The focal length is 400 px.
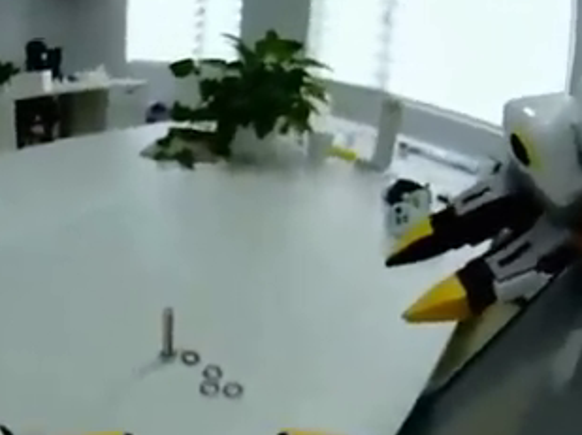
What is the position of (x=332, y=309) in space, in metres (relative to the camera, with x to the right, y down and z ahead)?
(0.055, 0.115, 0.496)

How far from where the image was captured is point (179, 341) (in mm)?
390

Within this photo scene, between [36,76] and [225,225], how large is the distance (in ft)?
8.851

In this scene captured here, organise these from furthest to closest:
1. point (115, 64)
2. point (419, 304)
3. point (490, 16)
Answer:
point (115, 64) → point (490, 16) → point (419, 304)

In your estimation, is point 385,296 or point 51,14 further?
point 51,14

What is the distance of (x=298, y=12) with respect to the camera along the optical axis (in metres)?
2.611

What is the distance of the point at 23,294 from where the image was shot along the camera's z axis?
401mm

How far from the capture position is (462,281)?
24.5 centimetres

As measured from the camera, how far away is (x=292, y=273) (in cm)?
56.0

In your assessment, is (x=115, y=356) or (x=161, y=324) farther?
(x=161, y=324)

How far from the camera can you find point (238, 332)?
1.389ft

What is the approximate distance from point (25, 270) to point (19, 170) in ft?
1.675

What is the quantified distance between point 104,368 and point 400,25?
2.593m

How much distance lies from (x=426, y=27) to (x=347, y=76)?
0.663 m

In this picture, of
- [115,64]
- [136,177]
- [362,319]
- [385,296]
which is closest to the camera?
[362,319]

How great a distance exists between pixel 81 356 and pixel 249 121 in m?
0.710

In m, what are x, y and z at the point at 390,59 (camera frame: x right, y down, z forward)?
(0.688, -1.024, 2.420)

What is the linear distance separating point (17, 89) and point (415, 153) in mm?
2715

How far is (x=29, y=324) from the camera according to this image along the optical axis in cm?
35.8

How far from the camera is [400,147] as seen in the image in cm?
164.7

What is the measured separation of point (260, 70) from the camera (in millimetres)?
988

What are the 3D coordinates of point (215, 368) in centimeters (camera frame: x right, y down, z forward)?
(-7.0, 14.7, 36.6)

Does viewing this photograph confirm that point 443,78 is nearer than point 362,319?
No
